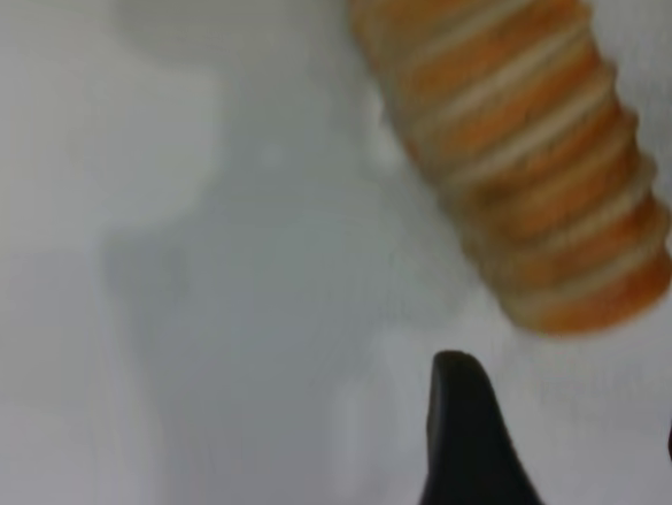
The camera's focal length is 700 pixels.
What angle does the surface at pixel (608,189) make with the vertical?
74 deg
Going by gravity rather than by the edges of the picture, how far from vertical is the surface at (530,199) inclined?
79 deg
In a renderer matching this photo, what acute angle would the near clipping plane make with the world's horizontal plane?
14 deg
